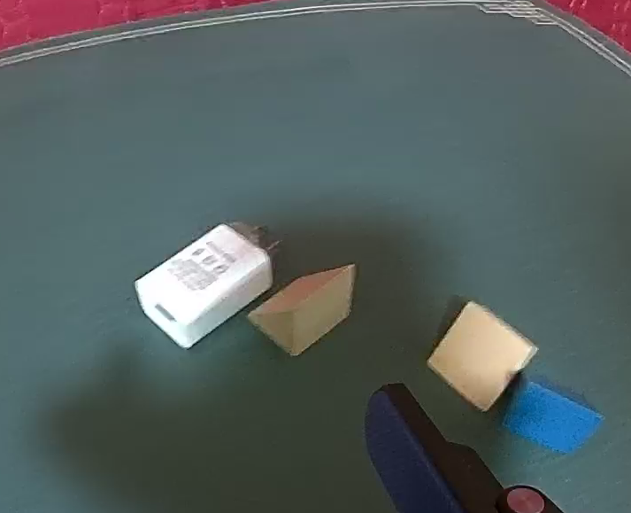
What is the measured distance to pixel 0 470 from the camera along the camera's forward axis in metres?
0.152

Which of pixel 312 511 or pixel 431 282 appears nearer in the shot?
pixel 312 511

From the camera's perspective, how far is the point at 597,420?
0.153 meters

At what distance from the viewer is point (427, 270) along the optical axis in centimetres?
23.2

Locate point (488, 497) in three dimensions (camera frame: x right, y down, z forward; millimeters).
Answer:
(30, 39, 81)

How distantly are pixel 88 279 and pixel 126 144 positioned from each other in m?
0.110

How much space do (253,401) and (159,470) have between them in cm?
4.0

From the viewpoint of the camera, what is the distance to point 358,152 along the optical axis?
296 millimetres

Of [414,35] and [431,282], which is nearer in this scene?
[431,282]

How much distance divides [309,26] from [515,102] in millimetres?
189

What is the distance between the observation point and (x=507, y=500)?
7.9 centimetres

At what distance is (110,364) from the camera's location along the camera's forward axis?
0.189m

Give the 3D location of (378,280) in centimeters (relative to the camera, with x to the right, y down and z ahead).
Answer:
(2.6, 1.0, 22.6)

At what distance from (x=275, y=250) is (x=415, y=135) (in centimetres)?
12.6

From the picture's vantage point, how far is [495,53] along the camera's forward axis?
1.353ft

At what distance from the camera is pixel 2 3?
0.416 metres

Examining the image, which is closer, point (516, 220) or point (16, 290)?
point (16, 290)

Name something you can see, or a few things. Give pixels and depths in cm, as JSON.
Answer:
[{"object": "tan wooden wedge", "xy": [307, 307], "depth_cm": 18.6}, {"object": "green worktop", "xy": [91, 503], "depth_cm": 14.9}, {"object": "white charger", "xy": [201, 283], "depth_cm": 19.2}, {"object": "pale wooden cube", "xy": [483, 353], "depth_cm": 18.6}, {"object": "blue block", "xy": [550, 416], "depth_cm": 16.3}]
